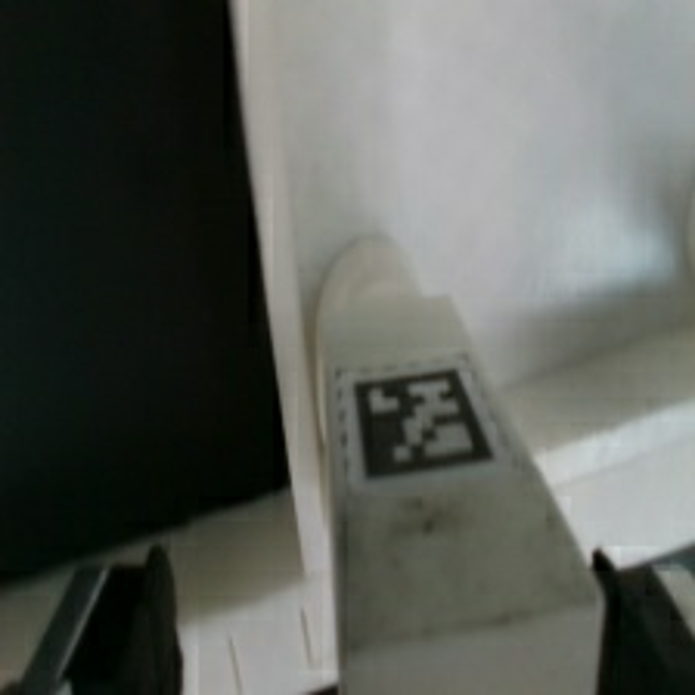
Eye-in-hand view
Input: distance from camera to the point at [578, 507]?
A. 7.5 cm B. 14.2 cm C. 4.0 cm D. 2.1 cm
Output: B
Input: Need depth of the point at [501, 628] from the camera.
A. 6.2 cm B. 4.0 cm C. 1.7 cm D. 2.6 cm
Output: A
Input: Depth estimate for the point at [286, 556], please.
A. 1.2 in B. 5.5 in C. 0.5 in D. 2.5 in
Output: B
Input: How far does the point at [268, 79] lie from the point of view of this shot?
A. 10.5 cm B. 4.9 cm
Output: A
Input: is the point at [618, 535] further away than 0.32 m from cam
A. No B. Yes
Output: A
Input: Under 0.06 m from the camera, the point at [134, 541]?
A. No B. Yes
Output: A
